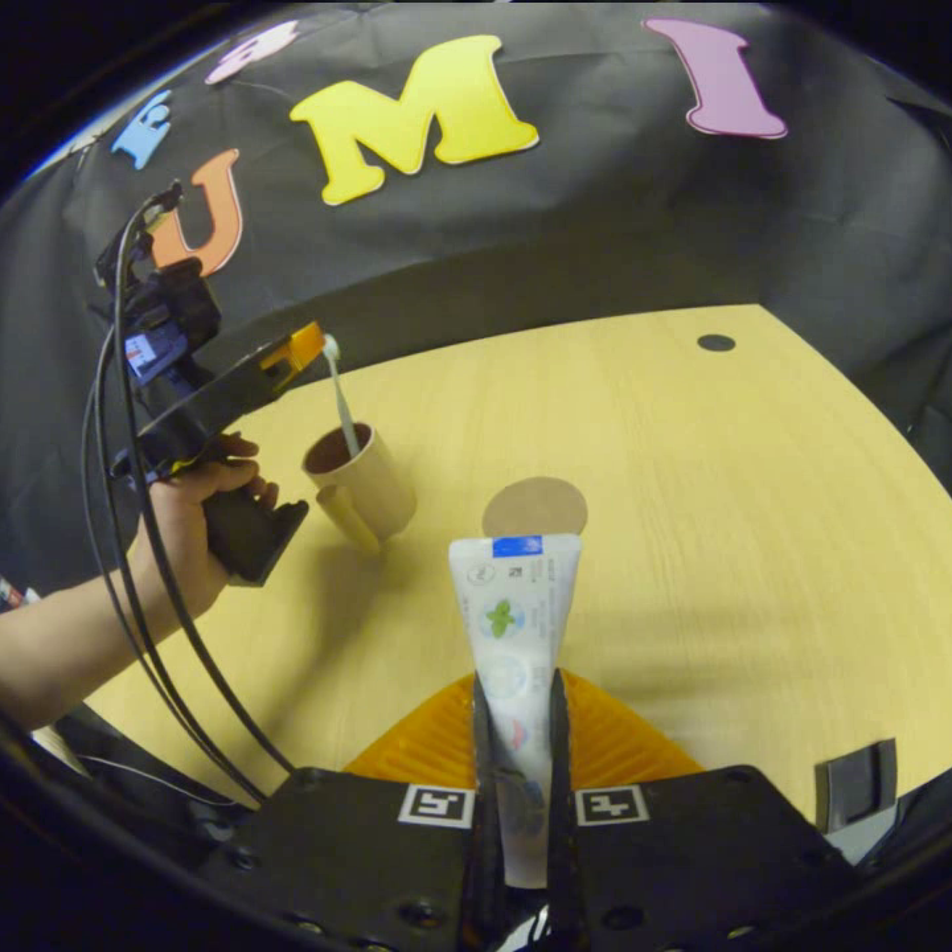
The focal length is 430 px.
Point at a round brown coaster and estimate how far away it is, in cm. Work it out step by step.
Position in the image: (534, 508)
Edge pixels: (486, 507), (585, 504)
Span in the image = √((585 − 486)² + (507 − 504)²) = 99 px
Real span ≈ 8.7 cm
Distance from the camera = focal length × real span ÷ span in the image = 430 × 8.7 ÷ 99 = 37.8 cm
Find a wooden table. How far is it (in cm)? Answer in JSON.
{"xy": [738, 530], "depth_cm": 30.3}
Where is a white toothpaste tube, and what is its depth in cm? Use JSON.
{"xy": [516, 622], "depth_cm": 13.0}
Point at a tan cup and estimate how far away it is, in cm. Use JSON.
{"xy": [369, 487], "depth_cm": 33.2}
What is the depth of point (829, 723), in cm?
17.5
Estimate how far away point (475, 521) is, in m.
0.368
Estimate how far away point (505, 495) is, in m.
0.382
